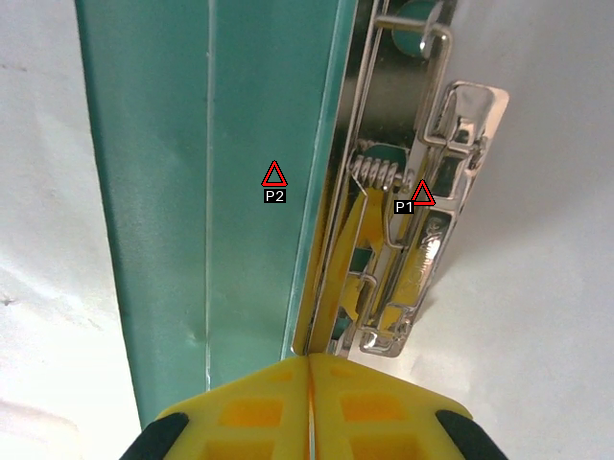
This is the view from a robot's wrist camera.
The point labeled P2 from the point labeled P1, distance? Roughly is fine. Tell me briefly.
Somewhere around 3 centimetres.
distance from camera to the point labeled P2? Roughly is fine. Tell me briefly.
Approximately 7 centimetres.
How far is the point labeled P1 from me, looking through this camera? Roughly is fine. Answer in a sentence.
That's 7 centimetres.
